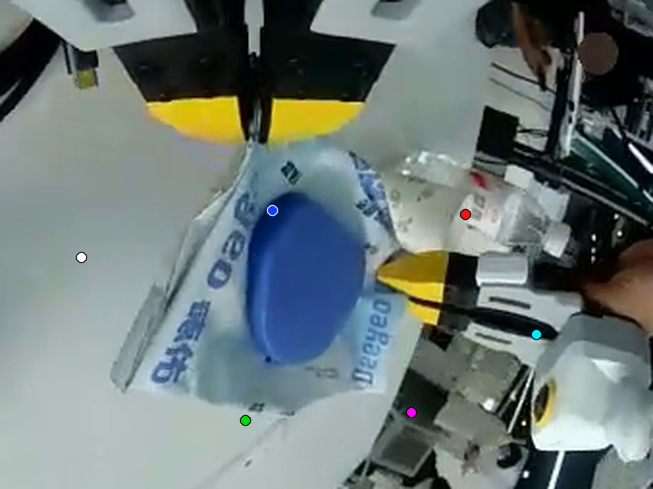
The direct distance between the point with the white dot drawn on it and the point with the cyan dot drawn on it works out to 25 cm.
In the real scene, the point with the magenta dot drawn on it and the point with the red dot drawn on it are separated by 330 cm, point to point.
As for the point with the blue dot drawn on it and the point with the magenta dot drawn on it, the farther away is the point with the magenta dot drawn on it.
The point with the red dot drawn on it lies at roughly 37 cm from the camera.
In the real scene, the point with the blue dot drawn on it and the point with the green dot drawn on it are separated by 26 cm, point to point.
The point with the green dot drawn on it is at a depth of 34 cm.
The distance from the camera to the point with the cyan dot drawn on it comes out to 22 cm.
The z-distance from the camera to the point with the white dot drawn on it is 16 cm.
